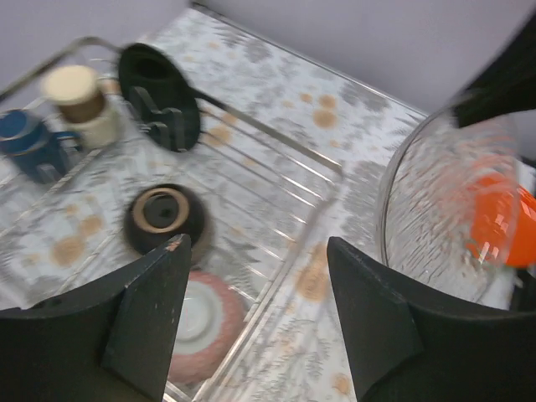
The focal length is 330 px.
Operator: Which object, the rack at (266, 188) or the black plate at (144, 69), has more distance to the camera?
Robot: The rack.
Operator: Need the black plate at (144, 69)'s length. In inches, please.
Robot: 5.5 inches.
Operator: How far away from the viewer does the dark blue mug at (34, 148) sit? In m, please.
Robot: 0.373 meters.
